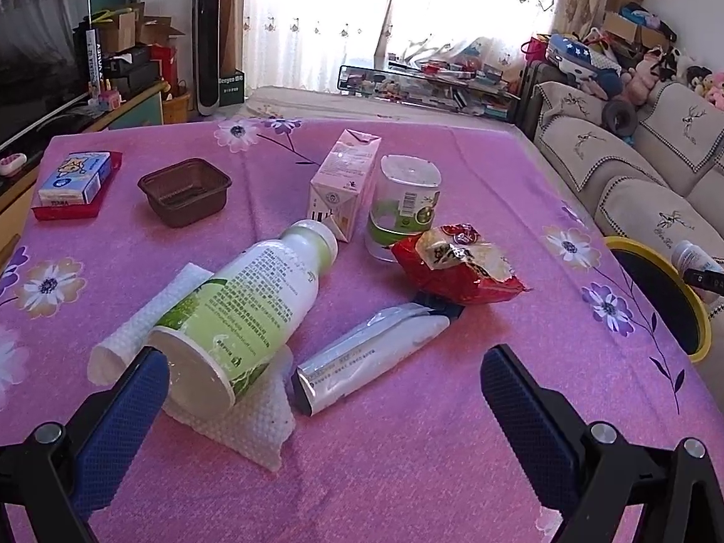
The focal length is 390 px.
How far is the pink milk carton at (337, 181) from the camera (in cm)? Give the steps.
True size ≈ 4.2 cm
Edges: (315, 173), (365, 191)
Size in the image = √((365 − 315)² + (191 − 173)²) = 53 px
Distance from the camera = focal length × true size ÷ size in the image = 390 × 4.2 ÷ 53 = 30.9 cm
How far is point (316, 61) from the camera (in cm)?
263.2
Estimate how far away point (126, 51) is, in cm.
163.6
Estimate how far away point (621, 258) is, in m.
0.455
